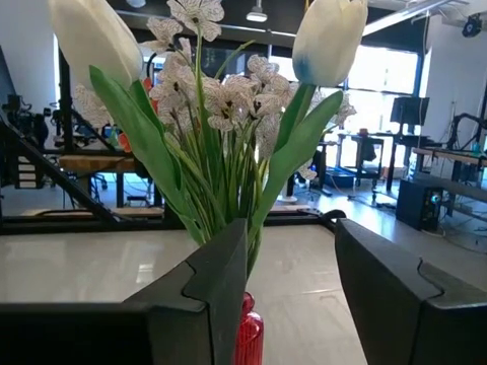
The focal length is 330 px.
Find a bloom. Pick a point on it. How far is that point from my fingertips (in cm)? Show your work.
Where the fingertips would meet: pixel (300, 236), depth ≈ 10.9 cm
Bloom: pixel (329, 33), depth ≈ 16.9 cm
Ahead = object depth - fingertip depth = 16.9 - 10.9 = 6.0 cm
Right of the fingertips ≈ 2.1 cm
Down from the fingertips ≈ -9.4 cm
Distance = √(ahead² + right² + down²) = √(6.0² + 2.1² + (-9.4)²) = 11.3 cm
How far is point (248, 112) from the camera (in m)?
0.206
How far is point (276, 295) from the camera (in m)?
0.511
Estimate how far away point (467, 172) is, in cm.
348.2
